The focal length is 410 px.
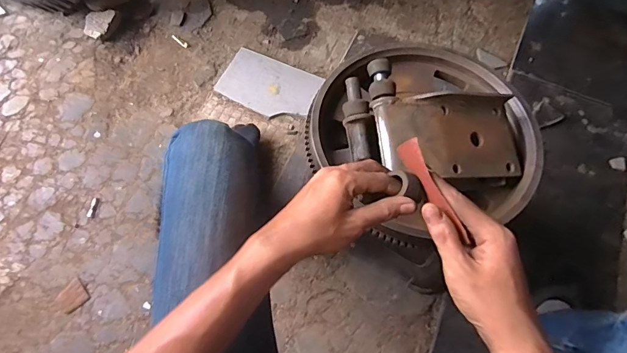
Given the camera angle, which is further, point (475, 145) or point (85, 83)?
point (85, 83)

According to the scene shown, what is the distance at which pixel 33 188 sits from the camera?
0.887m

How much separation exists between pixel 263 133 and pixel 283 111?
8.5 centimetres

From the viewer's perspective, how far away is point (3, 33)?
1072mm

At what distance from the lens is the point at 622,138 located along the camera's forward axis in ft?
3.441

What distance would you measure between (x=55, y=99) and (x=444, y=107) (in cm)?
95.4

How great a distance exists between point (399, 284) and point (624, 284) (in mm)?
438

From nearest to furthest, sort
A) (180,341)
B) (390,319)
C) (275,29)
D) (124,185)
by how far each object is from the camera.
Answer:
(180,341) → (390,319) → (124,185) → (275,29)

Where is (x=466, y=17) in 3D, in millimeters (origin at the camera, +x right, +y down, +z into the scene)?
(433, -457, 1198)

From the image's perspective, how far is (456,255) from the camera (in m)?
0.354

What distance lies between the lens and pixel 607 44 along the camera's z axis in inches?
46.53

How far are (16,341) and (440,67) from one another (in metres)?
0.928

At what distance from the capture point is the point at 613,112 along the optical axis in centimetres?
107.9

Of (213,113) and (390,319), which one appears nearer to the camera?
(390,319)

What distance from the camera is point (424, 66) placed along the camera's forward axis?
67.6 cm

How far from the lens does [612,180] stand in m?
0.995

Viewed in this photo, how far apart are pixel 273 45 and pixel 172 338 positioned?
93.5cm

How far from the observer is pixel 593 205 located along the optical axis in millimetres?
949

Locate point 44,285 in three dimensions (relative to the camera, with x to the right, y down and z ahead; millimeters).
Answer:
(-557, 224, 808)

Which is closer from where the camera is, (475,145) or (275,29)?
(475,145)

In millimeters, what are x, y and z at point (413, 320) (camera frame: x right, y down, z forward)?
(187, 274, 836)

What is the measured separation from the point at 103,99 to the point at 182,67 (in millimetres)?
220

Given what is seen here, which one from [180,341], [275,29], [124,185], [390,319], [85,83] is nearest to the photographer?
[180,341]
